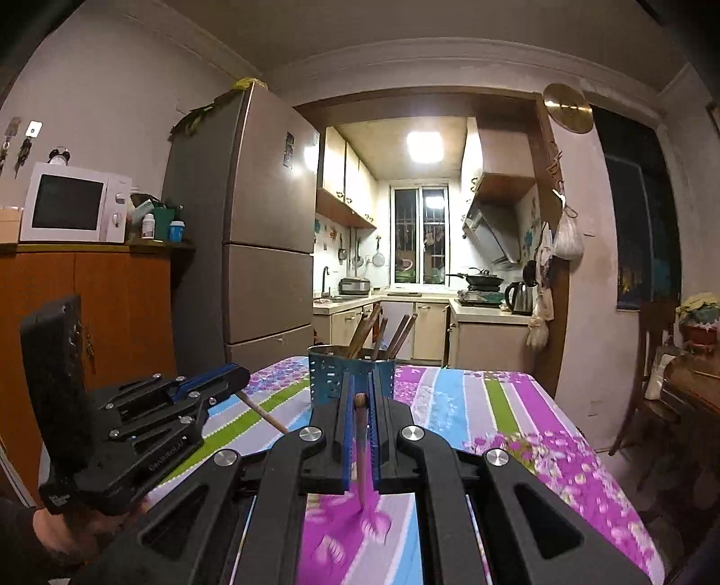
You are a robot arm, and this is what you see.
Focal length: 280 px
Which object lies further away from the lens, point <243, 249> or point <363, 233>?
That's point <363, 233>.

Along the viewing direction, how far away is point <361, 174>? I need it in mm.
2784 mm, roughly.

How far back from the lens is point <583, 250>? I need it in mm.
1046 mm or so.

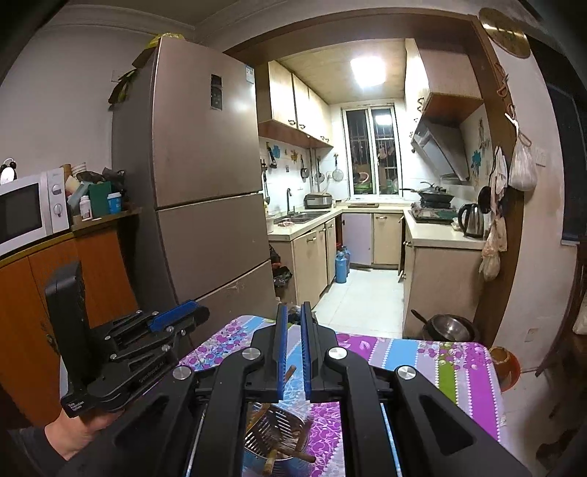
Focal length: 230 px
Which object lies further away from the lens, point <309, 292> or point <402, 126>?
That's point <402, 126>.

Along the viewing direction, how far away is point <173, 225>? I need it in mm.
680 mm, roughly.

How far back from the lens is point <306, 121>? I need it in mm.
2090 mm or so.

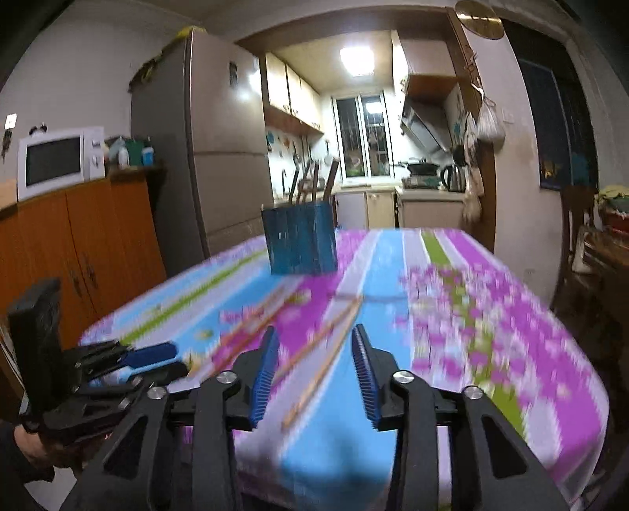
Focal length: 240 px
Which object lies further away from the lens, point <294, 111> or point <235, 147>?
That's point <294, 111>.

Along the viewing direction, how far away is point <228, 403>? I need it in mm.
64 mm, roughly.

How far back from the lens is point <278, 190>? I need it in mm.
2732 mm or so.

